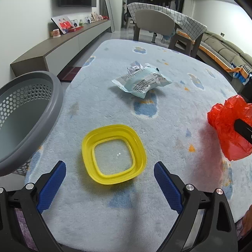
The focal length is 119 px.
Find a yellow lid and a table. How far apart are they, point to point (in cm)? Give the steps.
Yellow lid: at (113, 152), depth ≈ 15.4 cm
Table: at (177, 135), depth ≈ 17.2 cm
Offset across the image ≈ 10.8 cm
Depth offset = 17.2 − 15.4 = 1.8 cm
Straight-line distance = √(offset across the image² + depth offset²) = √(10.8² + 1.8²) = 10.9 cm
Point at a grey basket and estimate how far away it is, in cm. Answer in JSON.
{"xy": [12, 124], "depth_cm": 28.9}
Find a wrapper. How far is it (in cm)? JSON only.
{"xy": [141, 81], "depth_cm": 19.5}
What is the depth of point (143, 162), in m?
0.133
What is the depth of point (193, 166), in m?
0.143
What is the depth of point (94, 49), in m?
1.446
